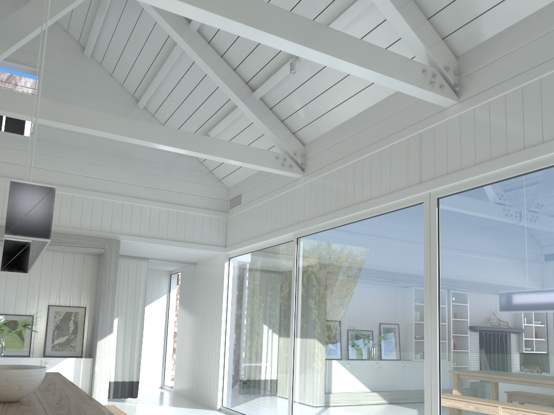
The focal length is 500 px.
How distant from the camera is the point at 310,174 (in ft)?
19.7

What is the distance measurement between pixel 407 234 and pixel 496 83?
4.53 ft

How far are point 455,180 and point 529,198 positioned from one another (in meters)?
0.66

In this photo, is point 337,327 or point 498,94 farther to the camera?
point 337,327

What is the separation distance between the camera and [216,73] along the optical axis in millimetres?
5810

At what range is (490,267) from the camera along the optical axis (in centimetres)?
364

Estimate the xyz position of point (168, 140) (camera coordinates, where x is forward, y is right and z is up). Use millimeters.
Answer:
(5361, -1132, 693)

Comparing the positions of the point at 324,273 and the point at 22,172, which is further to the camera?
the point at 22,172

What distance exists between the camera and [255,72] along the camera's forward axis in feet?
19.0

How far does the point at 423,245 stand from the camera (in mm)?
4264

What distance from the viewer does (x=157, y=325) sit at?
402 inches

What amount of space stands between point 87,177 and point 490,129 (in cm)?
537

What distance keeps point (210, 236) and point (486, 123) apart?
4.88m

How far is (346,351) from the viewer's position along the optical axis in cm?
491

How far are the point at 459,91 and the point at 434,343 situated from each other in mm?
2037

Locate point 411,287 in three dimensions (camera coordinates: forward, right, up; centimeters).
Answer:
(430, 116, -69)

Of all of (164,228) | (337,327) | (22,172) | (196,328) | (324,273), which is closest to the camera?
(337,327)

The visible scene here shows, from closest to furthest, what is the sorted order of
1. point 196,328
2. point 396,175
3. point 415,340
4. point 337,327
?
point 415,340 < point 396,175 < point 337,327 < point 196,328

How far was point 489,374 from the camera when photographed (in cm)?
347

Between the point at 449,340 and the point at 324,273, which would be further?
the point at 324,273

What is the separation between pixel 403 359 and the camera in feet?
13.8

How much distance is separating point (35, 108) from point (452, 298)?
4056 millimetres

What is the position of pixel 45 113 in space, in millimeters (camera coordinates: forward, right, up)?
(4816, -2156, 873)
